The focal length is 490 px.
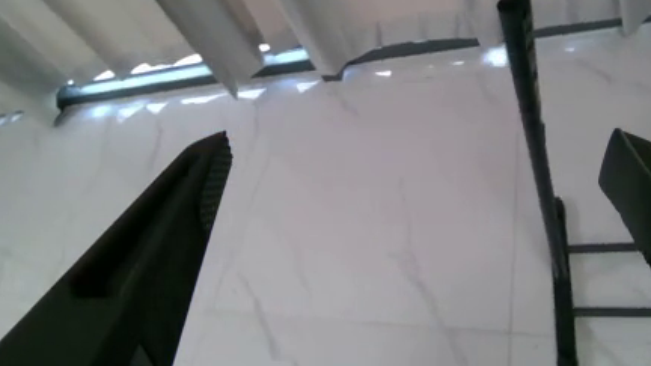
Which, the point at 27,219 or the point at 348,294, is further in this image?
the point at 27,219

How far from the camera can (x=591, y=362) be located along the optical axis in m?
0.915

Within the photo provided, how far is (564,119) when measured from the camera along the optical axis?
1.232 meters

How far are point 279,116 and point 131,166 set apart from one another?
23.43 inches

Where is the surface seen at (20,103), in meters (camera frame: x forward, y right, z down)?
(2.243, -1.311, -0.349)

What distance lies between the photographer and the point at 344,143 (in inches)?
59.38

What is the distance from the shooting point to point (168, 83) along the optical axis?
200.7 centimetres

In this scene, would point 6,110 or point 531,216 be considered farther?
point 6,110

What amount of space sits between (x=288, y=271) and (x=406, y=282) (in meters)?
0.329

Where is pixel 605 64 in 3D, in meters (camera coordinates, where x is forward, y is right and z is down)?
(1.273, 0.776, -0.330)

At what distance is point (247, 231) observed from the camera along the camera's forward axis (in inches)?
57.90

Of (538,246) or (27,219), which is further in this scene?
(27,219)

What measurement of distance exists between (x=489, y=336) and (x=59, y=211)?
61.79 inches

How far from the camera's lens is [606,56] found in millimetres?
1286

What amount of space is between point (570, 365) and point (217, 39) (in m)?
1.407

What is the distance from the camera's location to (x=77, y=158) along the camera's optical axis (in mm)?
2032

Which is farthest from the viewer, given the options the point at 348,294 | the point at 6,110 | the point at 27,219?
the point at 6,110

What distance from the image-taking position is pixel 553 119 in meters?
1.230

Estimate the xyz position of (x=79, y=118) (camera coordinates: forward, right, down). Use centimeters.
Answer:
(219.8, -104.4, -28.0)

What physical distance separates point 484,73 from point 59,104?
1852 millimetres

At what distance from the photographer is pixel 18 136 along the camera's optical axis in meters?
2.311

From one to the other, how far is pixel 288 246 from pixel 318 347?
30.5 cm

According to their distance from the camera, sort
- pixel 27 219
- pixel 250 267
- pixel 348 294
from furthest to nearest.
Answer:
pixel 27 219 → pixel 250 267 → pixel 348 294
